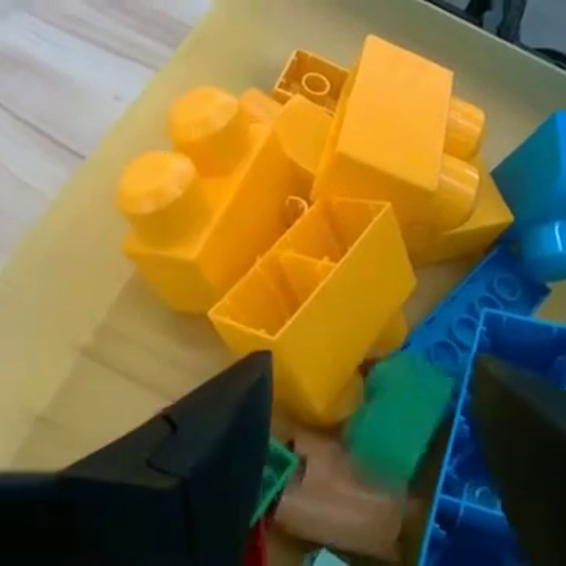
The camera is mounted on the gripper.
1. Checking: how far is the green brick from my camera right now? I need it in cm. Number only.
16
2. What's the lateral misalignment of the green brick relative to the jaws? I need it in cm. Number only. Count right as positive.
1
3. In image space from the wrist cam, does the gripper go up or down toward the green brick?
down
